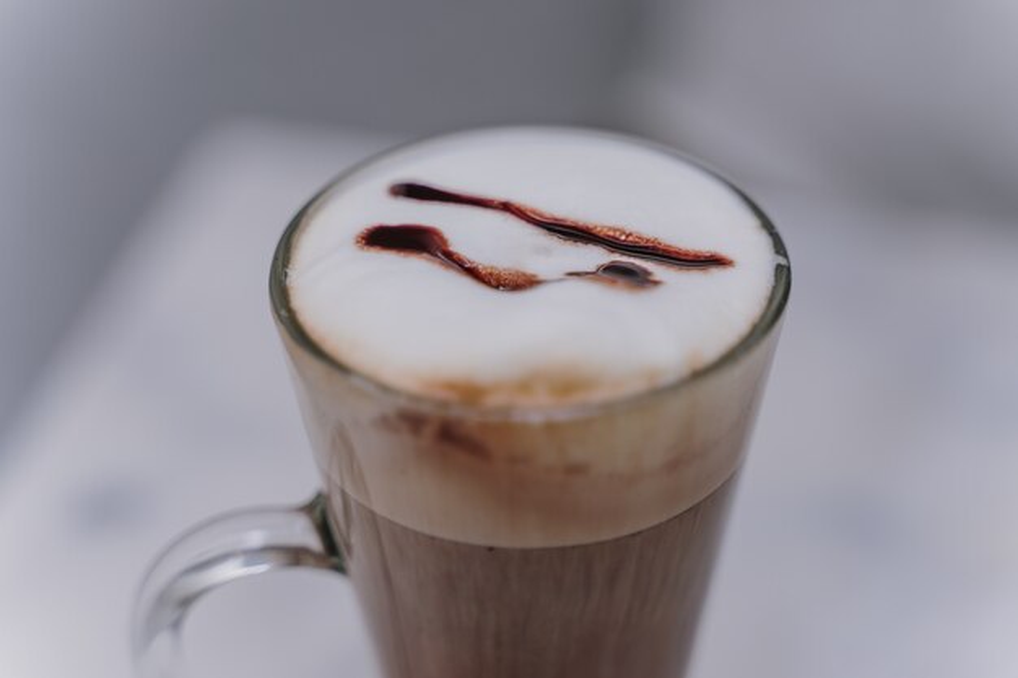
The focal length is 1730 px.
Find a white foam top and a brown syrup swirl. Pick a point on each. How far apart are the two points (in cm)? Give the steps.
White foam top: pixel (545, 317), depth ≈ 25.4 cm
Brown syrup swirl: pixel (574, 228), depth ≈ 27.7 cm
Gap across the image ≈ 1.6 cm
Depth gap = 27.7 - 25.4 = 2.3 cm
Total distance = sqrt(gap across the image^2 + depth gap^2) = sqrt(1.6^2 + 2.3^2) = 2.8 cm
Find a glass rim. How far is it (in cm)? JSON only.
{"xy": [522, 413], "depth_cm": 24.4}
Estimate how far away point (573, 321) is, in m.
0.254
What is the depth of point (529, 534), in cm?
25.7
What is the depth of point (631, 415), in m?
0.246
